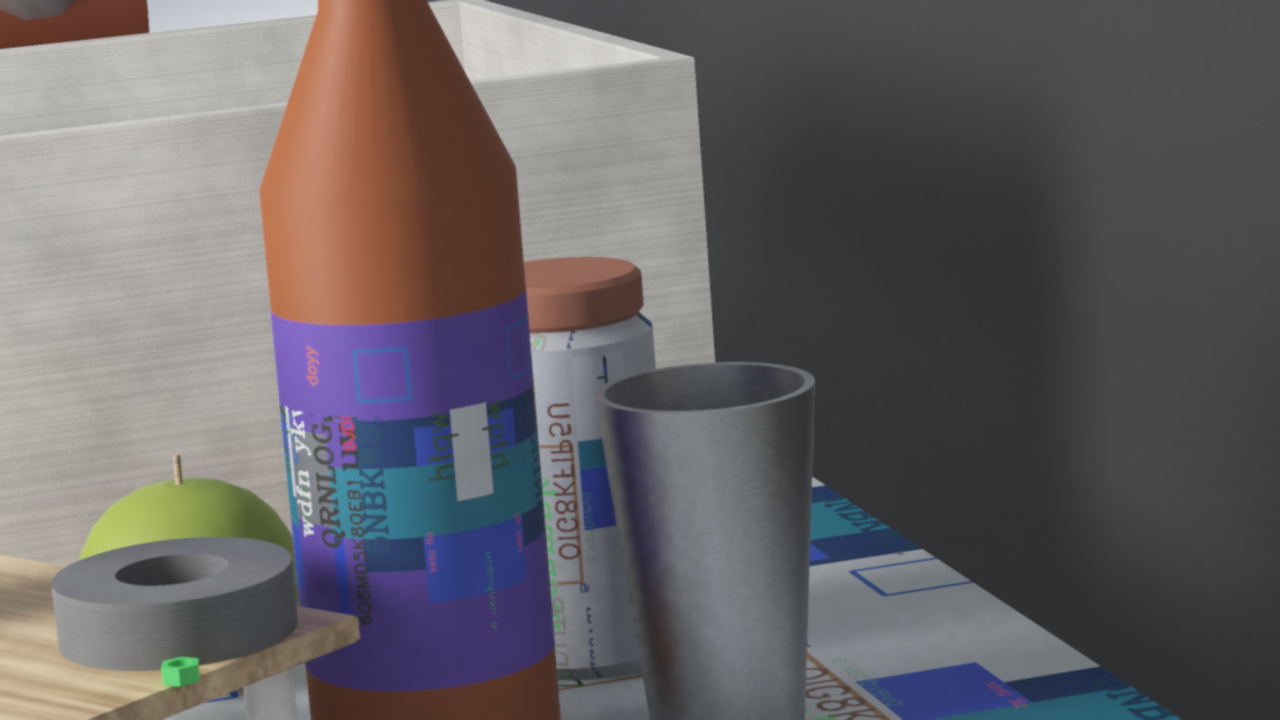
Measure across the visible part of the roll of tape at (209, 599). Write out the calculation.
Actual span: about 6.7 cm
Endpoints: (55, 617), (294, 590)
Span in the image = sqrt((294 - 55)^2 + (617 - 590)^2) = 241 px
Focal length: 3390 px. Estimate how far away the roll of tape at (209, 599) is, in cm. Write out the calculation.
Depth = focal length * actual span / span in the image = 3390 * 6.7 / 241 = 94.2 cm
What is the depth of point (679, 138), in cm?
134.2
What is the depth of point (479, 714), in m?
0.998
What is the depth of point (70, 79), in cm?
154.7
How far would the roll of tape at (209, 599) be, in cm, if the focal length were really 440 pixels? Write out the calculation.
Depth = focal length * actual span / span in the image = 440 * 6.7 / 241 = 12.2 cm
